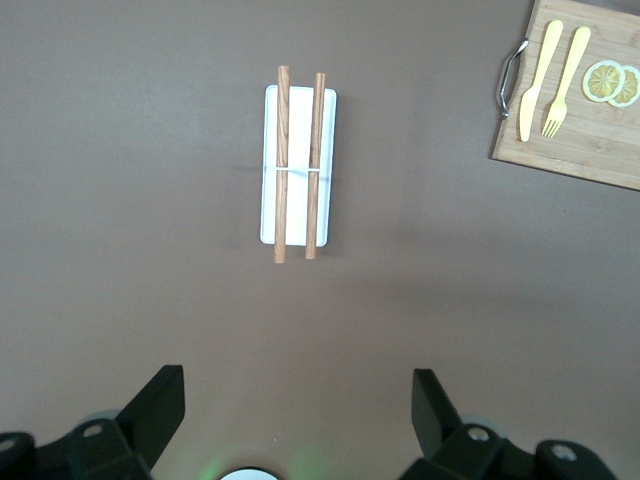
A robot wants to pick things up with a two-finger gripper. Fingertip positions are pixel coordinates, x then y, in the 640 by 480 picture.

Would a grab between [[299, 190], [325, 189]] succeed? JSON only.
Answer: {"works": true}

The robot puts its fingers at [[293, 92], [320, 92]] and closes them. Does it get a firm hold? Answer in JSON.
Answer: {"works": false, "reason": "finger_hits_object"}

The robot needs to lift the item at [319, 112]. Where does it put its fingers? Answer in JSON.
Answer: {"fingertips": [[302, 170], [326, 166]]}

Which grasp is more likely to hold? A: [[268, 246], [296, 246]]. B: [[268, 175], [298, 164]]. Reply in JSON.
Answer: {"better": "B", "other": "off_balance"}

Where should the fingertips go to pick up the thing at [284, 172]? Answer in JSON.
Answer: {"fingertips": [[269, 167], [298, 168]]}

